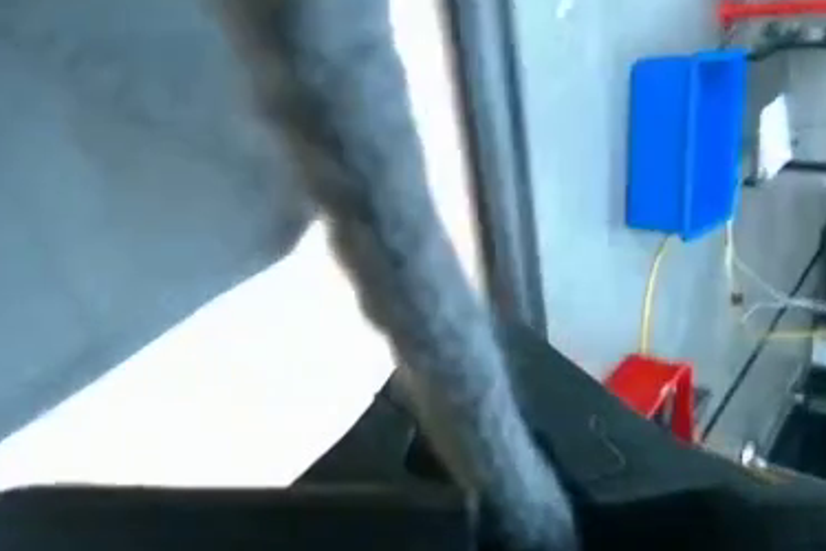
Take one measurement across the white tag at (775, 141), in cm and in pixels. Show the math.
Actual size ≈ 34.8 cm
Endpoints: (773, 176), (779, 94)
Size in the image = √((779 − 773)² + (176 − 94)²) = 82 px
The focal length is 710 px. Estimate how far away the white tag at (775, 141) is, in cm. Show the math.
Depth = focal length × actual size ÷ size in the image = 710 × 34.8 ÷ 82 = 301.3 cm
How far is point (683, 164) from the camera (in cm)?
222.0
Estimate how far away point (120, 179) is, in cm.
26.5
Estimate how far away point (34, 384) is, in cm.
25.1
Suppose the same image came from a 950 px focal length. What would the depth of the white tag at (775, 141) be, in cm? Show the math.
Depth = focal length × actual size ÷ size in the image = 950 × 34.8 ÷ 82 = 403.2 cm
